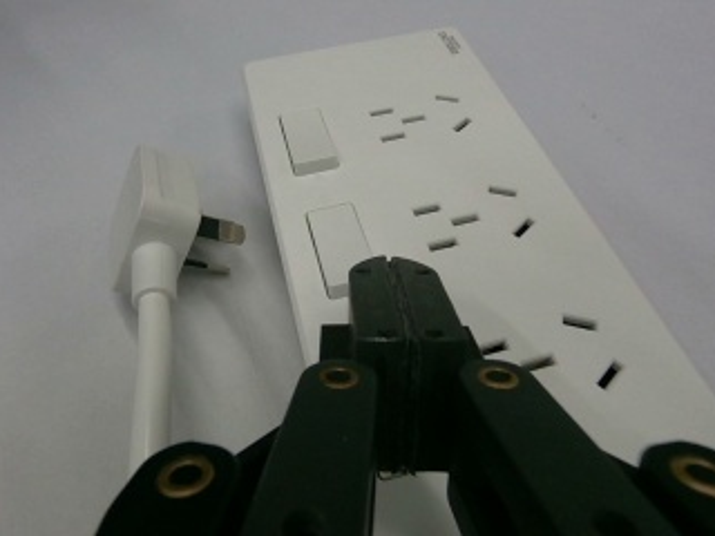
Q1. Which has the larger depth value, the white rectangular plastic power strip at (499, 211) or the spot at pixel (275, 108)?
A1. The spot at pixel (275, 108).

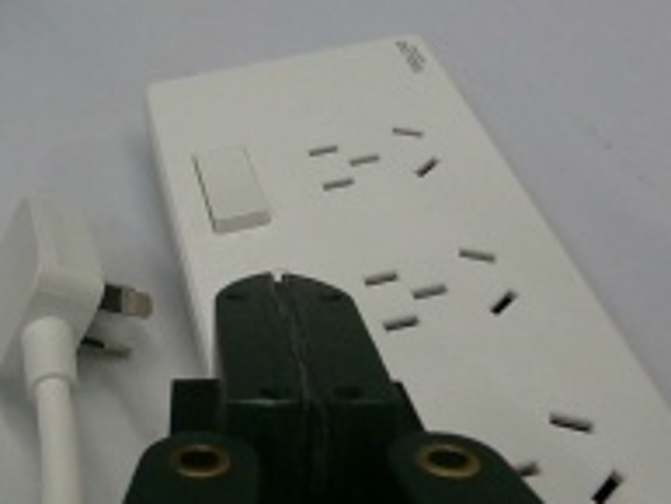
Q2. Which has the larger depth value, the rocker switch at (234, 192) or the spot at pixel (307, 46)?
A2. The spot at pixel (307, 46).

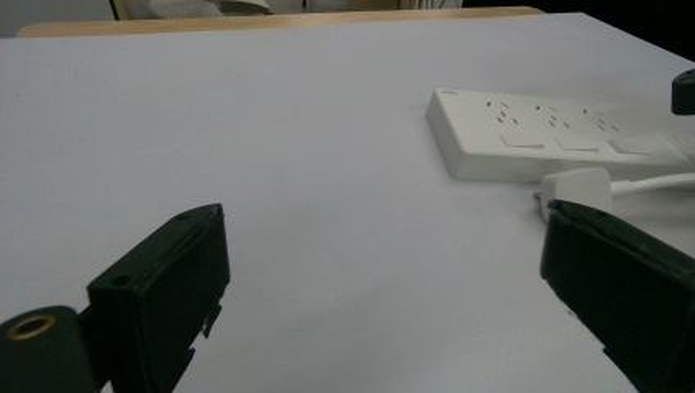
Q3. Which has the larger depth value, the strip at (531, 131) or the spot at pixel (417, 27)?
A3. The spot at pixel (417, 27).

